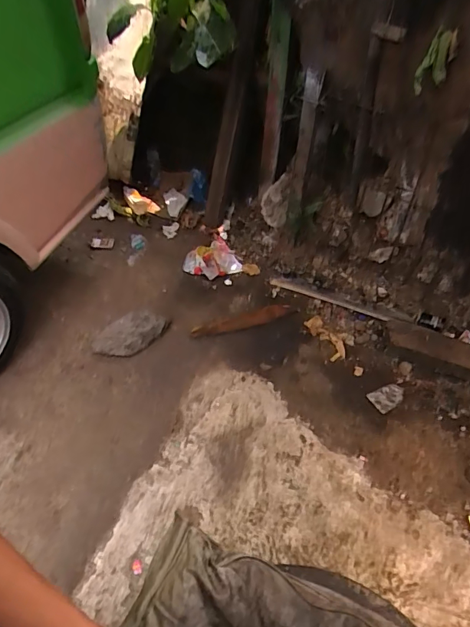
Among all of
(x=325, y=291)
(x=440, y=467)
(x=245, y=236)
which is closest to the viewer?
(x=440, y=467)

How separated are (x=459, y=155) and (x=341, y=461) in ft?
3.293

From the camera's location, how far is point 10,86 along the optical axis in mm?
1170

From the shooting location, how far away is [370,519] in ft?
4.202

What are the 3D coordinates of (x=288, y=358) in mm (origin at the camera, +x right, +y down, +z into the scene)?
(194, 163, 1607)

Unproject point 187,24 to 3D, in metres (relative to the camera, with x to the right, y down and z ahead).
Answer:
(-0.169, -1.034, 1.614)

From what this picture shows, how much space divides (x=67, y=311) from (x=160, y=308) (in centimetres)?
33.0

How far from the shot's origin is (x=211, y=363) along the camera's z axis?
1.578m

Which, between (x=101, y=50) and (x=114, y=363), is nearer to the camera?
(x=114, y=363)

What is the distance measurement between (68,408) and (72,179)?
0.726 meters

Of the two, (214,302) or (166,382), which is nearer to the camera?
(166,382)

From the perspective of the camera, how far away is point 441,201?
1.483 m

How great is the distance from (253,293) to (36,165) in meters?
0.860

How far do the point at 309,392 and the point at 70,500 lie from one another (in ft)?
2.685

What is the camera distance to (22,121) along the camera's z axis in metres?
1.221

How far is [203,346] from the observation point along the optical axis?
163.5 centimetres

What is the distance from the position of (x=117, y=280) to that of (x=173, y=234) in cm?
37.2

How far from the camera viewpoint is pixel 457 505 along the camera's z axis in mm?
1308

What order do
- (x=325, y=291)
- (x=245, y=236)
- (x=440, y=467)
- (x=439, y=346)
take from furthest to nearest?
(x=245, y=236), (x=325, y=291), (x=439, y=346), (x=440, y=467)

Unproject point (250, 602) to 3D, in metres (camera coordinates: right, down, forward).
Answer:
(0.024, 0.430, 0.655)

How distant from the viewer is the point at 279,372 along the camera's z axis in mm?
1580

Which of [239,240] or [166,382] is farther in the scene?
[239,240]

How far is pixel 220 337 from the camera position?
1659mm
